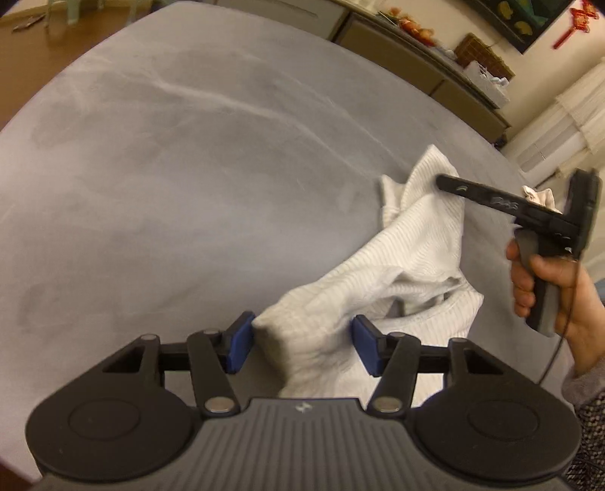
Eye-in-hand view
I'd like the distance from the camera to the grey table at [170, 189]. Roughly 6.7 in from the viewpoint.
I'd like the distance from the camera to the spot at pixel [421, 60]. Roughly 42.1 in from the viewpoint.
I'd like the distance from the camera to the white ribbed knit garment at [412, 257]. Roughly 8.1 in from the viewpoint.
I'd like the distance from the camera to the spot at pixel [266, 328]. Roughly 5.4 in from the viewpoint.
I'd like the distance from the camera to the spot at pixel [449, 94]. Roughly 47.2 in from the viewpoint.
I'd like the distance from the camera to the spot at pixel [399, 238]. Roughly 8.1 in from the viewpoint.
